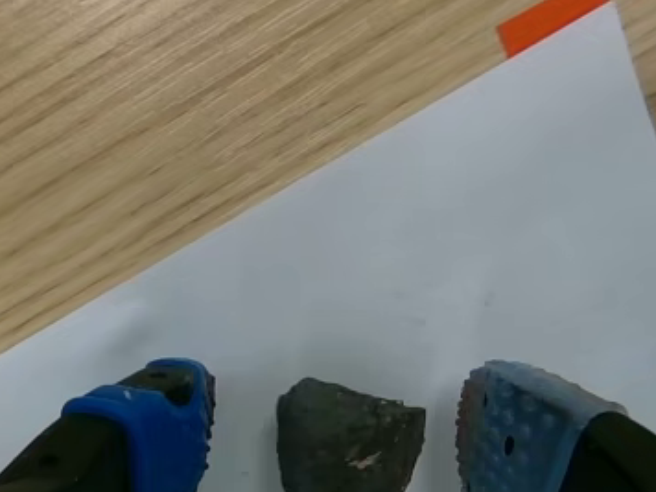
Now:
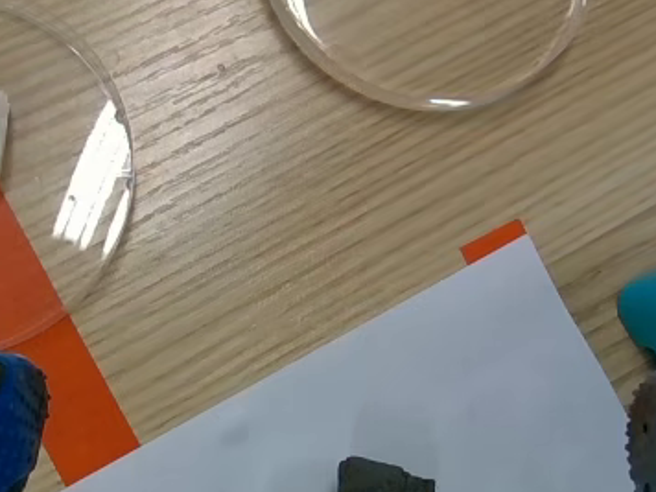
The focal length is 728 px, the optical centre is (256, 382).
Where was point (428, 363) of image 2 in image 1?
[431, 224]
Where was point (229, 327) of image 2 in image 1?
[116, 169]
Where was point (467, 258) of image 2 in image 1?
[507, 47]
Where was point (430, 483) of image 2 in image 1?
[418, 415]
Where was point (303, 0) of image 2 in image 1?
out of view
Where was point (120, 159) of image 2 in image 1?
out of view
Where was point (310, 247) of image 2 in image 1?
[248, 27]
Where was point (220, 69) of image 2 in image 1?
out of view
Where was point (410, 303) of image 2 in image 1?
[409, 124]
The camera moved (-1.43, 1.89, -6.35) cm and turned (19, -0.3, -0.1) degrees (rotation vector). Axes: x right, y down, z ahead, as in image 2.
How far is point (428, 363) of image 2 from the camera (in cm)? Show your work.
In image 1: (431, 224)
Lens distortion: small
Corrected for the turn = (431, 224) rotated by (-19, 0.3, 0.1) degrees = (432, 468)
Parallax in y = 468 - 363 = 105 px
Pixels from centre = 468 - 382 = 86 px
Depth = (focal length · move down - pixels from centre · move ahead) / parallax = (728 · 1.89 - 86 · (-6.35)) / 105 = (1375.92 - (-546.1)) / 105 = 1922.02 / 105 = 18.3 cm
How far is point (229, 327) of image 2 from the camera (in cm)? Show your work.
In image 1: (116, 169)
Lens distortion: small
Corrected for the turn = (116, 169) rotated by (-19, 0.3, 0.1) degrees = (126, 416)
Parallax in x = 126 - 229 = -103 px
Pixels from centre = 126 - 256 = -130 px
Depth = (focal length · move right - pixels from centre · move ahead) / parallax = (728 · (-1.43) - (-130) · (-6.35)) / (-103) = (-1041.04 - 825.5) / (-103) = -1866.54 / (-103) = 18.1 cm
